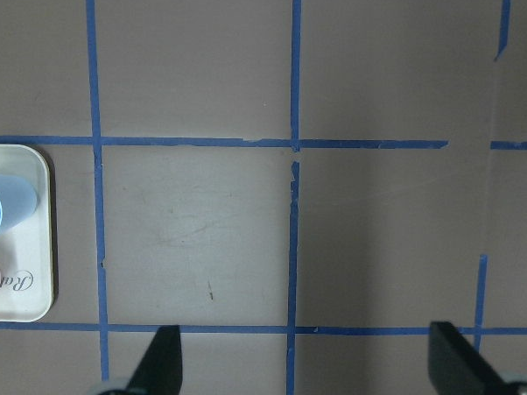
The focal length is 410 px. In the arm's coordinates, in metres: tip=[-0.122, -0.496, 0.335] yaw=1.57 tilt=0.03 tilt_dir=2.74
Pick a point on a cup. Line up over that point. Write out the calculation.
Cup: pixel (12, 197)
Where the gripper would land: (280, 208)
Error right in the image ≈ -0.292 m
Error up in the image ≈ 0.028 m
Image right, in the arm's axes = (cos(yaw), sin(yaw)) = (cos(1.57), sin(1.57)) = (0.001, 1.000)
Image up, in the arm's axes = (-sin(yaw), cos(yaw)) = (-1.000, 0.001)
Move = error right * image right + error up * image up = -0.292 * (0.001, 1.000) + 0.028 * (-1.000, 0.001) = (-0.028, -0.292) m
Goal = tip + move = (-0.122, -0.496) + (-0.028, -0.292) = (-0.150, -0.788) m
Distance to move = sqrt((-0.028)^2 + (-0.292)^2) = 0.293 m
Lined up before the move (within 0.02 m)? 0.293 >= 0.02, so no
